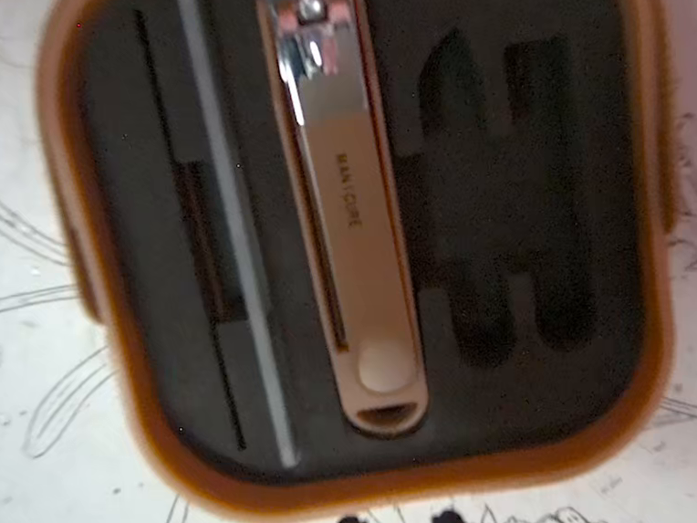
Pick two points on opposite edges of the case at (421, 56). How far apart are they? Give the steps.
Physical size ≈ 10.9 cm
Edge pixels: (38, 102), (664, 28)
Size in pixels = sqrt((664 - 38)^2 + (102 - 28)^2) = 630 px
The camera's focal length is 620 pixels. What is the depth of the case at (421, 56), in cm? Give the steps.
Distance = focal length * physical size / size in pixels = 620 * 10.9 / 630 = 10.7 cm
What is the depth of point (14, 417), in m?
0.140
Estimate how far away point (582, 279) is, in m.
0.121
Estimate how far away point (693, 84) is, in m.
0.124
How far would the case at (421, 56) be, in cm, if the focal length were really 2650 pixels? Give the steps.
Distance = focal length * physical size / size in pixels = 2650 * 10.9 / 630 = 45.8 cm
